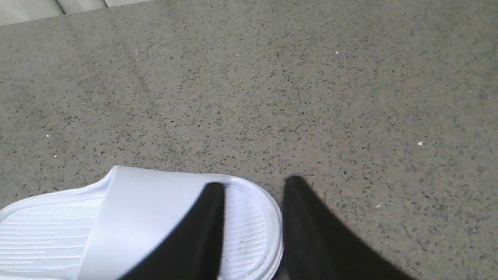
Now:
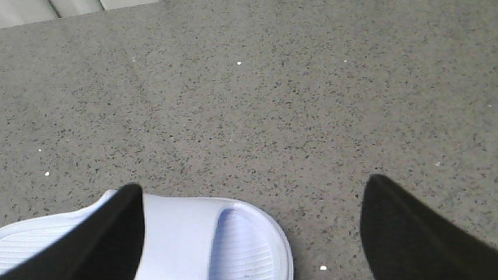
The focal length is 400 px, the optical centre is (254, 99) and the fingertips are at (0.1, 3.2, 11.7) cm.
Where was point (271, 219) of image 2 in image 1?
[266, 192]
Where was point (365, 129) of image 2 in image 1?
[354, 114]
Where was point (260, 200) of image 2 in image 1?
[256, 177]
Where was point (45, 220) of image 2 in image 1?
[55, 196]
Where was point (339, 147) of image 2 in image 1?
[329, 130]
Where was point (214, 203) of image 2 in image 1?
[213, 177]
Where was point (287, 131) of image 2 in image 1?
[281, 116]
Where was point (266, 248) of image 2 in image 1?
[260, 216]
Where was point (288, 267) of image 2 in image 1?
[280, 232]
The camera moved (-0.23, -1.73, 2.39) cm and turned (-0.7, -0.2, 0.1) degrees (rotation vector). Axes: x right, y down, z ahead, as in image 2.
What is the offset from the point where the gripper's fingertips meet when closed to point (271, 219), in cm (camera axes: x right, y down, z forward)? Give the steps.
Same point in image 1: (266, 192)
Lens distortion: small
Without the rotation = (266, 192) rotated by (0.7, 0.2, -0.1) degrees = (268, 187)
Shift in y = 187 - 219 = -32 px
Pixels from centre = 187 - 99 = 88 px
Depth = (focal length × move down - pixels from centre × move ahead) / shift = (400 × (-1.73) - 88 × 2.39) / (-32) = (-692 - 210.32) / (-32) = -902.32 / (-32) = 28.2 cm
Right of the camera = (x - centre x) × depth / focal length = (271 - 254) × 28.2 / 400 = 1.2 cm
Down from the camera = (y - centre y) × depth / focal length = (219 - 99) × 28.2 / 400 = 8.5 cm
Offset = (right, down, depth) - fingertips = (1.2, 8.5, 28.2) - (0.1, 3.2, 11.7) = (1.1, 5.3, 16.5) cm
Between the fingers? no
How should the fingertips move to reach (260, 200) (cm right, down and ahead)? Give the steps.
Same point in image 1: (256, 177)
Lens distortion: small
Without the rotation = (256, 177) rotated by (0.7, 0.2, -0.1) degrees = (258, 172)
Shift in y = 172 - 200 = -28 px
Pixels from centre = 172 - 99 = 73 px
Depth = (focal length × move down - pixels from centre × move ahead) / shift = (400 × (-1.73) - 73 × 2.39) / (-28) = (-692 - 174.47) / (-28) = -866.47 / (-28) = 30.9 cm
Right of the camera = (x - centre x) × depth / focal length = (260 - 254) × 30.9 / 400 = 0.5 cm
Down from the camera = (y - centre y) × depth / focal length = (200 - 99) × 30.9 / 400 = 7.8 cm
Offset = (right, down, depth) - fingertips = (0.5, 7.8, 30.9) - (0.1, 3.2, 11.7) = (0.4, 4.6, 19.2) cm
Between the fingers? no
